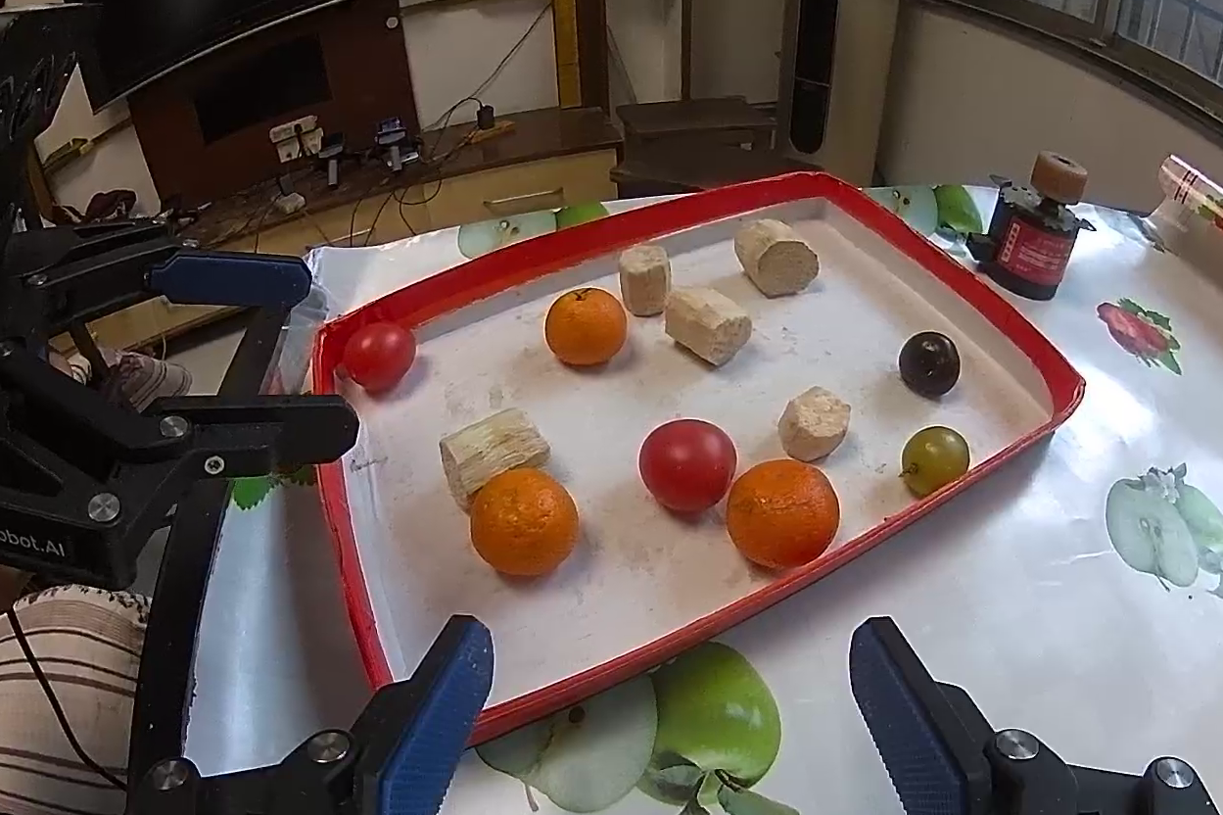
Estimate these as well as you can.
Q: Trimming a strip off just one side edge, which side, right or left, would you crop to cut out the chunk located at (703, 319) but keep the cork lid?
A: left
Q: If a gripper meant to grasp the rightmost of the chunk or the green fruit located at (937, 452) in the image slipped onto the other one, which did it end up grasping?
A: the chunk
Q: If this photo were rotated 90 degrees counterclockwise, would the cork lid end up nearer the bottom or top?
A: top
